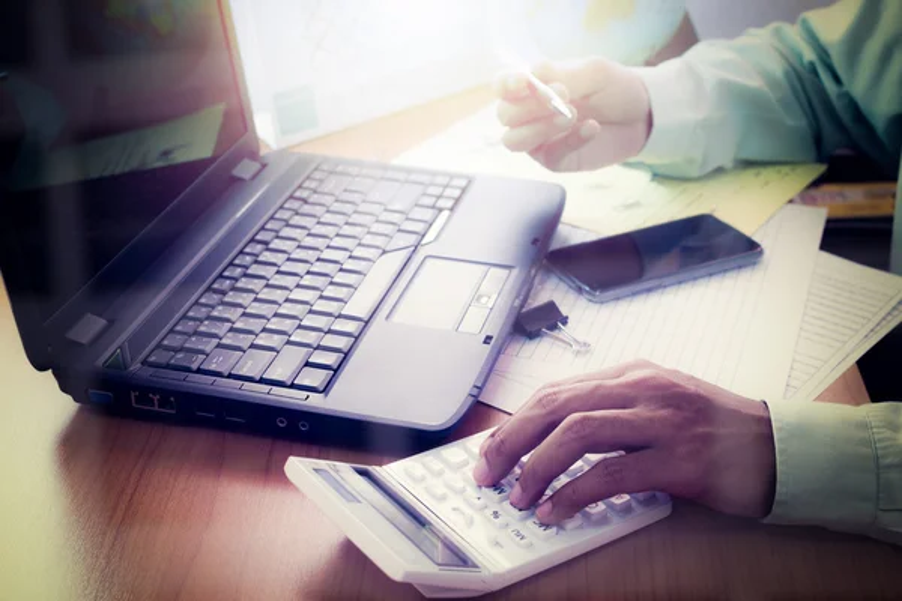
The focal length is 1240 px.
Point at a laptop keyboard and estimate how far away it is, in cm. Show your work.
Pixel: (307, 280)
Edges: (193, 379), (442, 175)
Apparent span = sqrt((442 - 193)^2 + (379 - 175)^2) = 322 px
True span: about 18.7 cm
Distance = focal length * true span / apparent span = 1240 * 18.7 / 322 = 72.0 cm
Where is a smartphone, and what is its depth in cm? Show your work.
Pixel: (653, 257)
Edges: (555, 272), (756, 242)
Apparent span = sqrt((756 - 555)^2 + (272 - 242)^2) = 203 px
True span: about 12.8 cm
Distance = focal length * true span / apparent span = 1240 * 12.8 / 203 = 78.2 cm
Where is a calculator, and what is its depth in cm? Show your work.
Pixel: (460, 519)
Edges: (289, 477), (665, 516)
Apparent span = sqrt((665 - 289)^2 + (516 - 477)^2) = 378 px
True span: about 18.0 cm
Distance = focal length * true span / apparent span = 1240 * 18.0 / 378 = 59.0 cm
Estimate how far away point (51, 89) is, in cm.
65.5
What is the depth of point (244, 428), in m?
0.654
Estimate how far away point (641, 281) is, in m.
0.751
